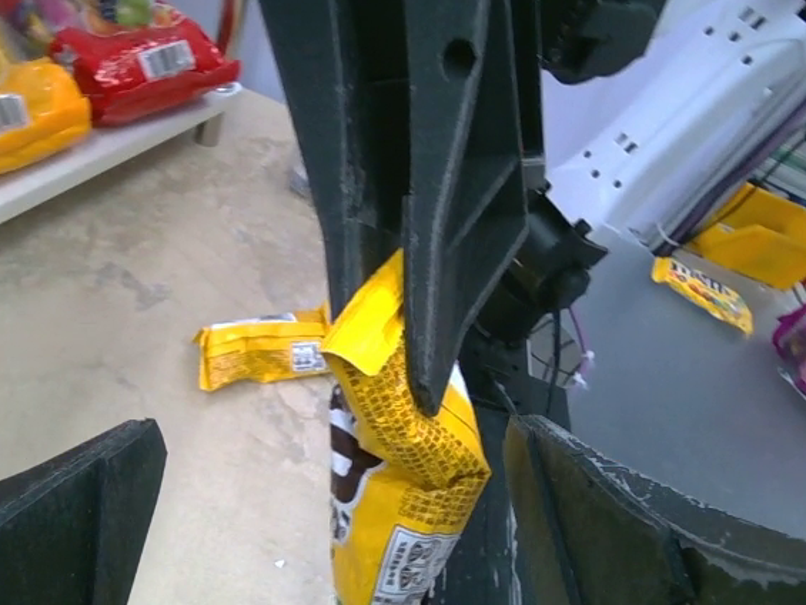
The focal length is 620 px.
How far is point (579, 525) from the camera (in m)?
0.101
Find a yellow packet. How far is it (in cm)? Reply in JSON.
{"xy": [410, 465], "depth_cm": 14.3}
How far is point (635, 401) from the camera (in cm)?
60.2
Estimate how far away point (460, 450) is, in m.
0.146
